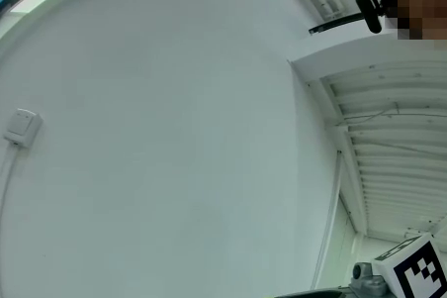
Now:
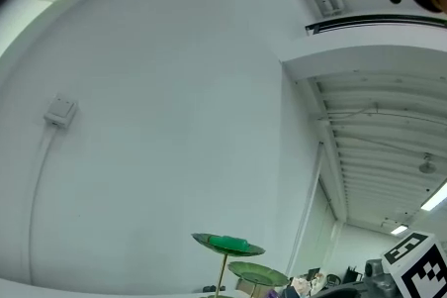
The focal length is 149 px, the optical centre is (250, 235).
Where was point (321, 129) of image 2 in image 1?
[339, 136]
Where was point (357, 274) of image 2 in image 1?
hidden
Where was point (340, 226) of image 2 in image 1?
[360, 239]
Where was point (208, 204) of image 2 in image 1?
[209, 234]
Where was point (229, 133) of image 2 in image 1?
[235, 141]
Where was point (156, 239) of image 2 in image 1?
[141, 284]
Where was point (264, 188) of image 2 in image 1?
[281, 207]
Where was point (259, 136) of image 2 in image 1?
[272, 144]
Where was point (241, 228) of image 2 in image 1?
[255, 259]
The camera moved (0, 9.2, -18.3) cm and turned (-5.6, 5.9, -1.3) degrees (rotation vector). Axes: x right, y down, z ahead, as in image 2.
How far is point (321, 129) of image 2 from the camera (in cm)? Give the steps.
Same point in image 1: (339, 136)
Lens distortion: too large to triangulate
Depth ≈ 145.3 cm
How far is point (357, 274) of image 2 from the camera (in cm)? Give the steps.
Same point in image 1: hidden, so can't triangulate
Depth ≈ 433.8 cm
